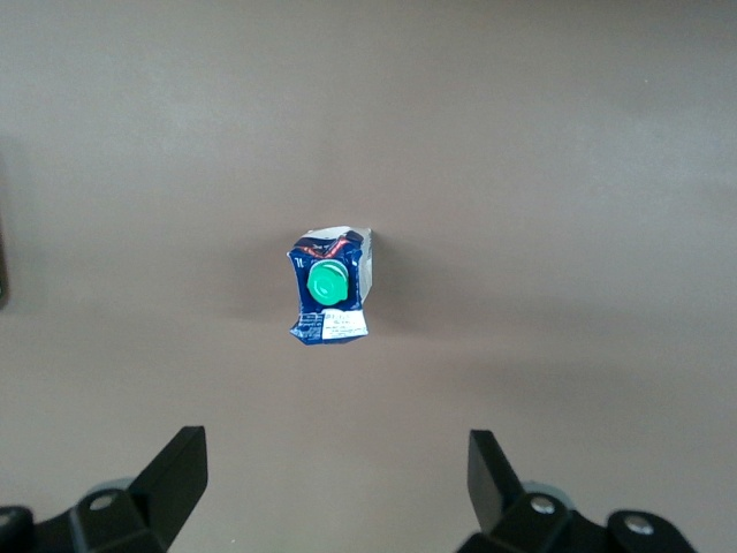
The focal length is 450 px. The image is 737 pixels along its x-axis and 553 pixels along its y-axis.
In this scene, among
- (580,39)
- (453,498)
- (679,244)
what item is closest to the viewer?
(580,39)

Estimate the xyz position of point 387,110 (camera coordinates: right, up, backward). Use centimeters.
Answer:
(1.8, 19.1, -50.5)

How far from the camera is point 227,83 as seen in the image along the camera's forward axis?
50.2 cm

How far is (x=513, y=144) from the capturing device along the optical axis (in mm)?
511

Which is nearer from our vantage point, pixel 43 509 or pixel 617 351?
pixel 617 351

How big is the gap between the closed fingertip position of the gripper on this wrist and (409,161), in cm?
40.6

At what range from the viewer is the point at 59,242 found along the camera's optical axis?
540mm

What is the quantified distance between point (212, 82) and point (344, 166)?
17.7cm

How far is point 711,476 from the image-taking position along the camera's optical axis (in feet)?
1.931

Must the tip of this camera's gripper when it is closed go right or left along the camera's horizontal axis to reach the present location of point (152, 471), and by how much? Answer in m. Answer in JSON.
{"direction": "left", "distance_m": 0.048}

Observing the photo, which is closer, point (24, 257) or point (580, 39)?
point (580, 39)

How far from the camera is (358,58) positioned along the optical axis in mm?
495

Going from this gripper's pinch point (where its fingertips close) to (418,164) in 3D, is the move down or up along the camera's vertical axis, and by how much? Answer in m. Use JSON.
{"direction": "up", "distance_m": 0.192}

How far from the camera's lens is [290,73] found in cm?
49.9

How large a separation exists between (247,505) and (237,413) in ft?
0.452

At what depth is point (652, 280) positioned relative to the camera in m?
0.539

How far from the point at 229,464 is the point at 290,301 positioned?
0.244 m

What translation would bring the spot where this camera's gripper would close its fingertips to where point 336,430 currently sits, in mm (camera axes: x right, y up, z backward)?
(-35, -139, -420)

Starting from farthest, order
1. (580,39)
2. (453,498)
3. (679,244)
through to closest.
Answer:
(453,498) → (679,244) → (580,39)

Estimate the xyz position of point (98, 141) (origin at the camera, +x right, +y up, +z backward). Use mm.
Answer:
(-319, 161, -517)

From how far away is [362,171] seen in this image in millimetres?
519

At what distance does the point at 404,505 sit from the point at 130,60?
64.8cm

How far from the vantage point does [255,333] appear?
559 mm

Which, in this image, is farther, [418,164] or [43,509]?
[43,509]

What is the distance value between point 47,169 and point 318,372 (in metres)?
0.405

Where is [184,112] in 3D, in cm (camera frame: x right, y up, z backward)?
(-21.5, 19.1, -50.9)

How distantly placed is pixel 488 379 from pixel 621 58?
0.403m
